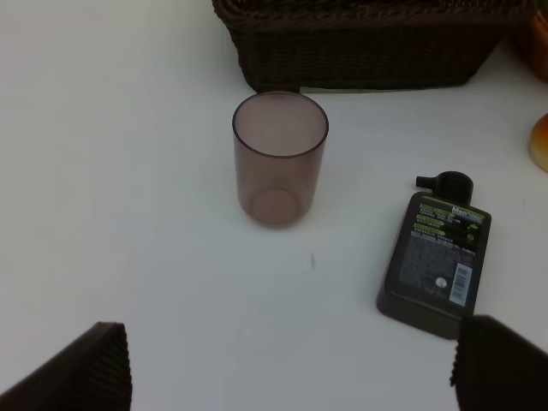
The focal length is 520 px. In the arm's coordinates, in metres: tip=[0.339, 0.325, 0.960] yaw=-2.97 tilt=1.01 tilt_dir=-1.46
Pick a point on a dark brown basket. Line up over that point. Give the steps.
Dark brown basket: pixel (379, 44)
Where the gripper would land: below the image
Offset right in the image: about 0.110 m
Offset up in the image: about 0.346 m
Image right, in the arm's axes = (cos(yaw), sin(yaw)) = (cos(-2.97), sin(-2.97)) = (-0.985, -0.171)
Image up, in the arm's axes = (-sin(yaw), cos(yaw)) = (0.171, -0.985)
Move = offset right * image right + offset up * image up = 0.110 * (-0.985, -0.171) + 0.346 * (0.171, -0.985) = (-0.049, -0.360) m
New position = tip + move = (0.339, 0.325) + (-0.049, -0.360) = (0.290, -0.035) m
Distance to move = sqrt((-0.049)^2 + (-0.360)^2) = 0.363 m
Lined up before the move (within 0.02 m)? 0.363 >= 0.02, so no
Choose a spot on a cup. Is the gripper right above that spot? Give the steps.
Cup: pixel (280, 128)
Where the gripper would land: below the image
Offset right in the image: about 0.018 m
Offset up in the image: about 0.242 m
Image right, in the arm's axes = (cos(yaw), sin(yaw)) = (cos(-2.97), sin(-2.97)) = (-0.985, -0.171)
Image up, in the arm's axes = (-sin(yaw), cos(yaw)) = (0.171, -0.985)
Move = offset right * image right + offset up * image up = 0.018 * (-0.985, -0.171) + 0.242 * (0.171, -0.985) = (0.024, -0.241) m
New position = tip + move = (0.339, 0.325) + (0.024, -0.241) = (0.363, 0.084) m
Distance to move = sqrt(0.024^2 + (-0.241)^2) = 0.242 m
Lined up (within 0.02 m)? 0.242 >= 0.02, so no
